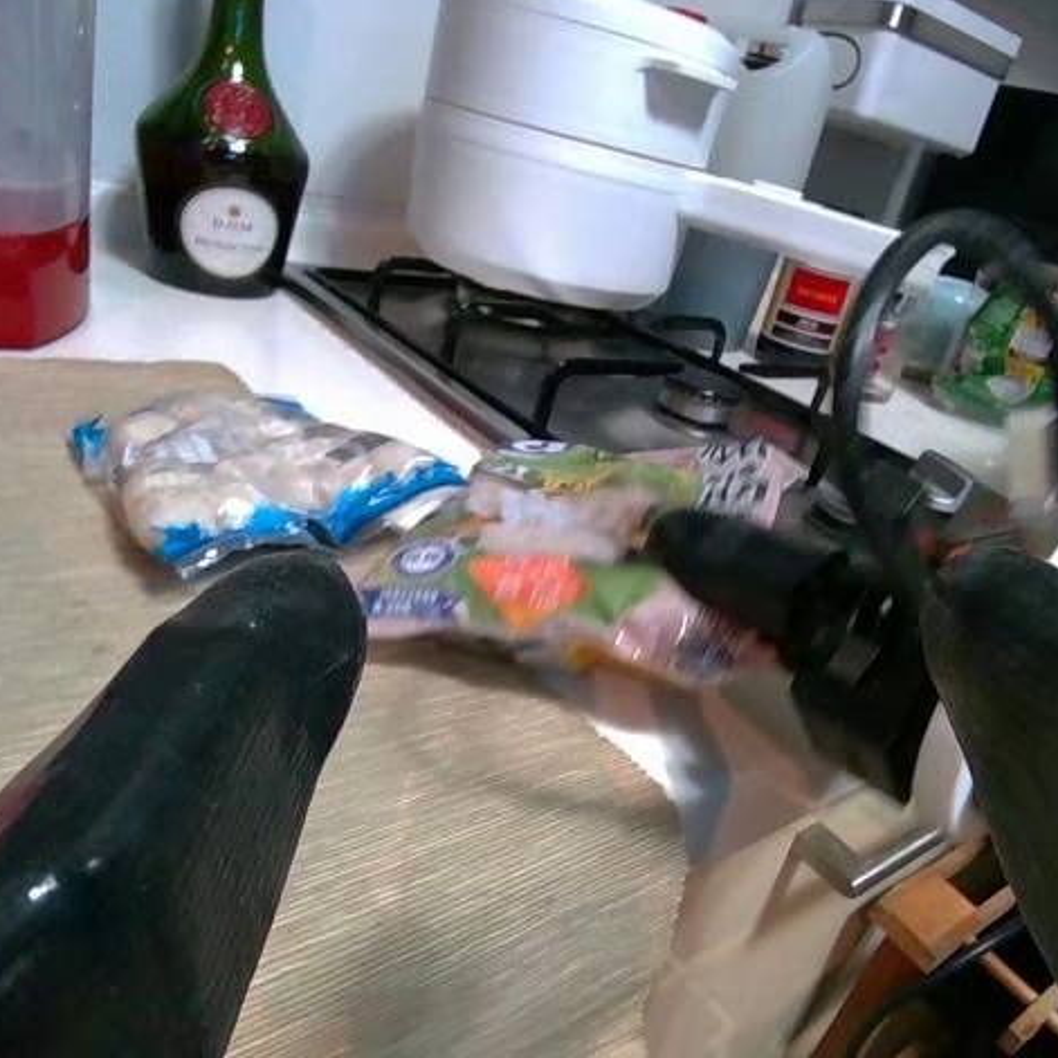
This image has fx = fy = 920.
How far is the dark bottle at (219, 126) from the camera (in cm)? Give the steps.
Physical size ~ 15.0 cm
Endpoints: (210, 28), (235, 295)
Size in the image = sqrt((235 - 210)**2 + (295 - 28)**2) = 268 px
Distance = focal length * physical size / size in the image = 920 * 15.0 / 268 = 51.5 cm
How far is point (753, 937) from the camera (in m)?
0.395
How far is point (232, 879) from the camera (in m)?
0.070
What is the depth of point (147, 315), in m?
0.500
